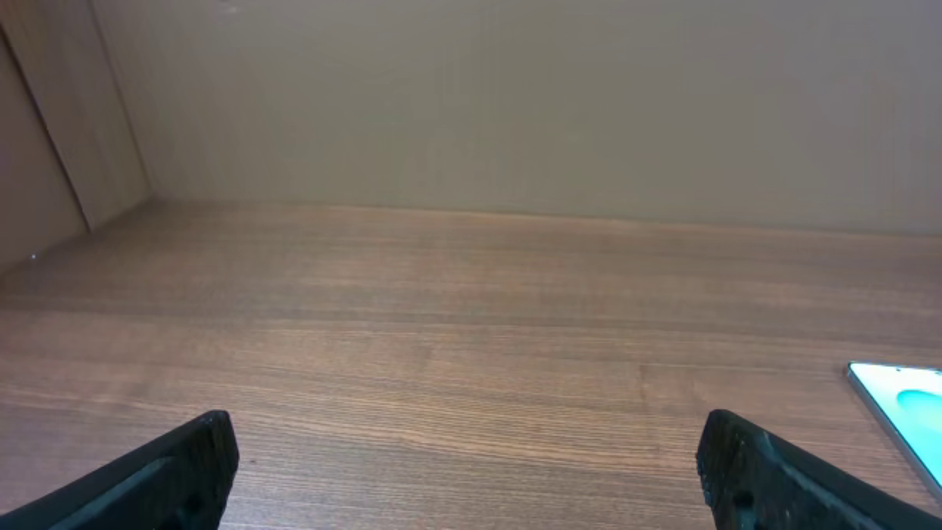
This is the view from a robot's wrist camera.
- Check whether the phone sits less than 0.2 m away from the jaw tips.
- no
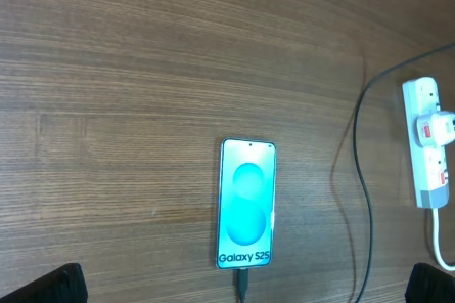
- Check whether the phone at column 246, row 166 sits less than 0.1 m away from the jaw tips.
- no
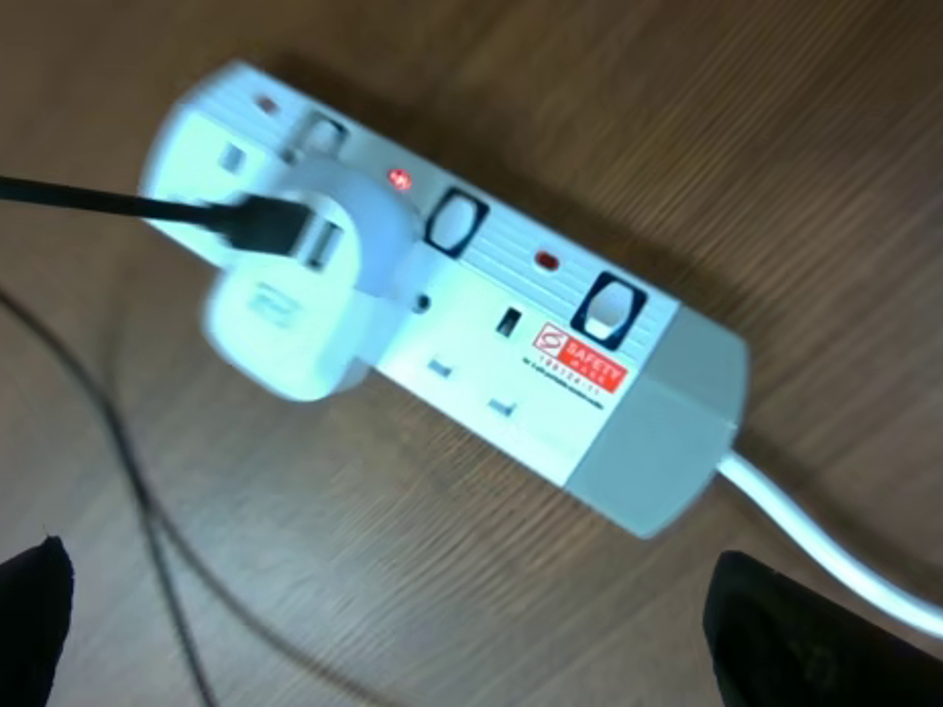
- Check whether the white plug adapter at column 302, row 312 sits less than 0.078 m away from the jaw tips.
- no
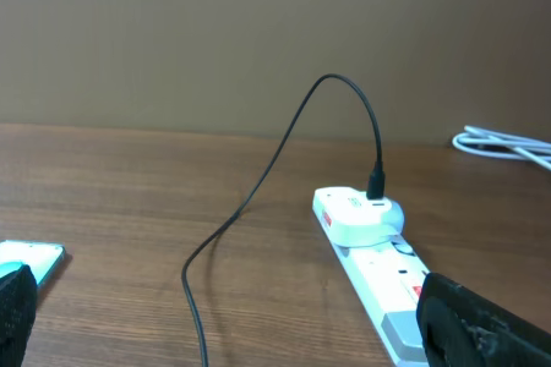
- Check whether the phone sits less than 0.16 m away from the jaw tips.
- no
